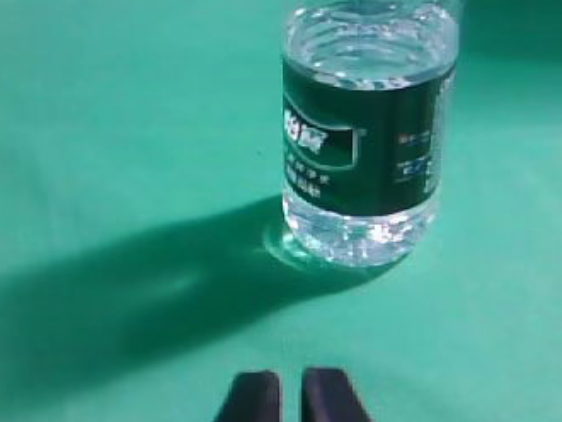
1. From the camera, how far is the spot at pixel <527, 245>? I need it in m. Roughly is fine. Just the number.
0.33
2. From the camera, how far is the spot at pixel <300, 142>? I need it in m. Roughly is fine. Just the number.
0.30
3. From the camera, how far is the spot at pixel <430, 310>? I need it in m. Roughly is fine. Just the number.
0.30
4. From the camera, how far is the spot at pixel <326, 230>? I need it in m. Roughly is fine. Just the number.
0.31
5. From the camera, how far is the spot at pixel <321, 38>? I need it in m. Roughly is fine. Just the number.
0.27
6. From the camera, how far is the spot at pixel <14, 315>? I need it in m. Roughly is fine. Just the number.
0.31
